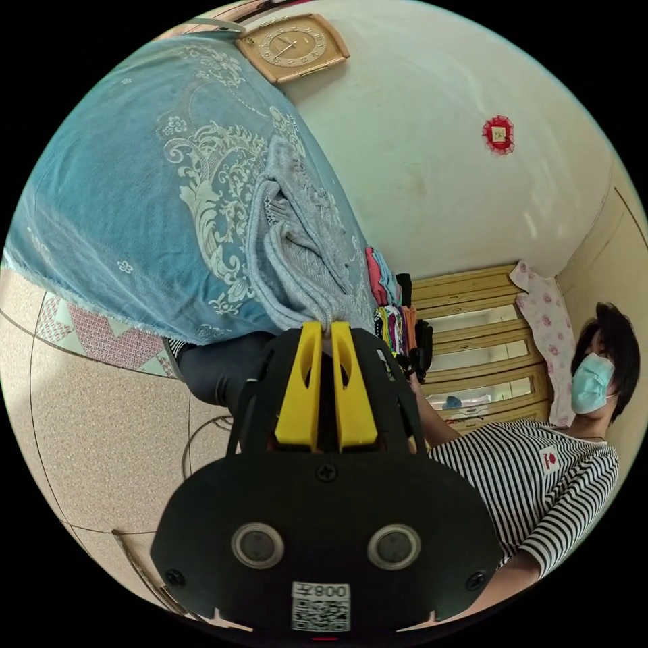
Camera-to-point at <203, 357> range?
A: 24.4 centimetres
B: 9.5 centimetres
C: 39.1 centimetres
D: 15.2 centimetres
Answer: C
Measured from the camera, is the point at <231, 204> farther than the point at <466, 290>?
A: Yes
B: No
Answer: B
Figure out whether the point at <371, 415> or the point at <436, 295> is nearer the camera.
A: the point at <371, 415>
B: the point at <436, 295>
Answer: A
How far back from the lens is the point at <242, 222>?
A: 48.6 centimetres
B: 26.9 centimetres
Answer: B
Along the viewing direction, how far away is the point at <212, 309>?
A: 16.1 centimetres
B: 44.4 centimetres
C: 26.7 centimetres
D: 9.7 centimetres
Answer: C
